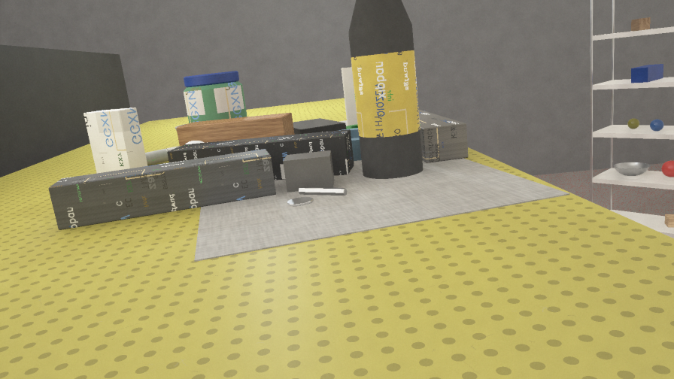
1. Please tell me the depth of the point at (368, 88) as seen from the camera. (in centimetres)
Somewhere near 48.5cm.
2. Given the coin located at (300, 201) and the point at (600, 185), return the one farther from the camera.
The point at (600, 185) is further.
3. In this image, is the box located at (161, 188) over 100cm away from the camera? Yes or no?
no
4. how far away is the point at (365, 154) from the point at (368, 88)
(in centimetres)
About 6.4cm apart.
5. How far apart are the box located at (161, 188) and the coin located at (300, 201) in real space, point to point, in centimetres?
It's about 12.5cm.
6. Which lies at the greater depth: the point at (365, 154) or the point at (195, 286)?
The point at (365, 154) lies farther out.
